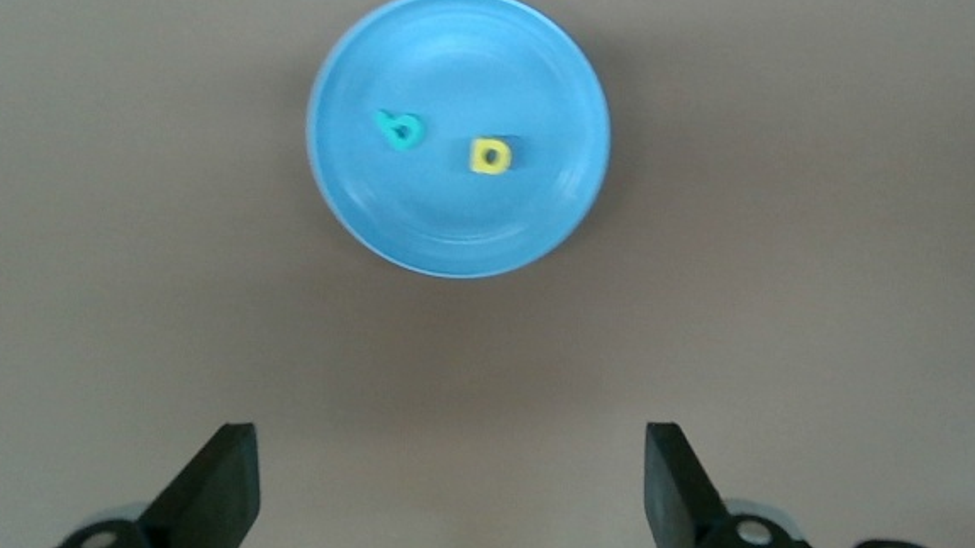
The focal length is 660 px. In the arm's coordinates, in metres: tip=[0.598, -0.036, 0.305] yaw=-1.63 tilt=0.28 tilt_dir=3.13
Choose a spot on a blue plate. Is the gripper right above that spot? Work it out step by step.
Blue plate: pixel (458, 126)
Going straight down, the gripper lands at: (472, 120)
Offset right in the picture ≈ -0.010 m
Offset up in the picture ≈ -0.005 m
Picture right, in the arm's axes = (cos(yaw), sin(yaw)) = (cos(-1.63), sin(-1.63)) = (-0.059, -0.998)
Picture up, in the arm's axes = (-sin(yaw), cos(yaw)) = (0.998, -0.059)
Move = offset right * picture right + offset up * picture up = -0.010 * (-0.059, -0.998) + (-0.005) * (0.998, -0.059) = (-0.004, 0.010) m
Target = tip + move = (0.598, -0.036) + (-0.004, 0.010) = (0.594, -0.026) m
Length of the move = sqrt((-0.004)^2 + 0.010^2) = 0.011 m
Lined up (within 0.02 m)? 0.011 < 0.02, so yes
